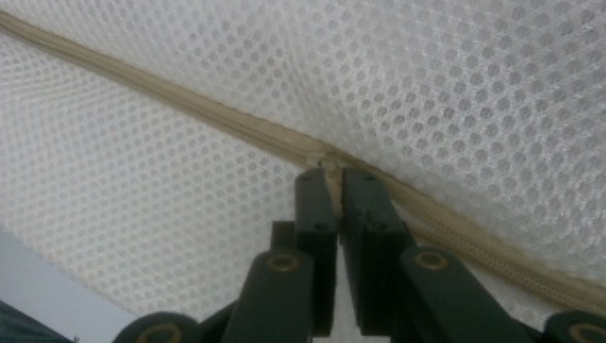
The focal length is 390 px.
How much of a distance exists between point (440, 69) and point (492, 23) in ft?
0.058

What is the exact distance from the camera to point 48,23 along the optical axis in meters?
0.151

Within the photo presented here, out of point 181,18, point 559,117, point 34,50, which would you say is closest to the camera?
point 559,117

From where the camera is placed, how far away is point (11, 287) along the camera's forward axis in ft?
0.685

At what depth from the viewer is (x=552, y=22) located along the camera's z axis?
0.102 metres

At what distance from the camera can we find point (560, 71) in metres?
0.105

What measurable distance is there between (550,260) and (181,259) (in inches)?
4.65

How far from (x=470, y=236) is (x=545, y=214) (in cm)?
3.2

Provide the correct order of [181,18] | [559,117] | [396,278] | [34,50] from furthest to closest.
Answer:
[34,50] > [181,18] > [559,117] > [396,278]

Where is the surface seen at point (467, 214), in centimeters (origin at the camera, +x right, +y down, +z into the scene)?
(4.1, 1.1, 9.7)

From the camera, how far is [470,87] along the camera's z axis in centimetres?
11.0

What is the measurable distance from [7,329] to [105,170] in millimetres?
246

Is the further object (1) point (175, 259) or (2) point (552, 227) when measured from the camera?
(1) point (175, 259)

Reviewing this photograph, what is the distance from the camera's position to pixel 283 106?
0.378ft

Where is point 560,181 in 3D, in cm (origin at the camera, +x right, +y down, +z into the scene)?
(7.4, 0.3, 11.1)

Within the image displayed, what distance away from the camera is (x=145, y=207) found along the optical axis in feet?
0.483

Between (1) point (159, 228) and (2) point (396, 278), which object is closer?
(2) point (396, 278)

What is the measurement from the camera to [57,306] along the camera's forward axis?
0.201m

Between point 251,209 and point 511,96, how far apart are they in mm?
85

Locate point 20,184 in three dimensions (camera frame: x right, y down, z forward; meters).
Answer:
(-0.118, 0.006, 0.157)

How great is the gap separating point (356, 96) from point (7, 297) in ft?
0.733

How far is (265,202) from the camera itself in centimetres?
12.3

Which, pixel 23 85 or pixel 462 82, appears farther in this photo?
pixel 23 85
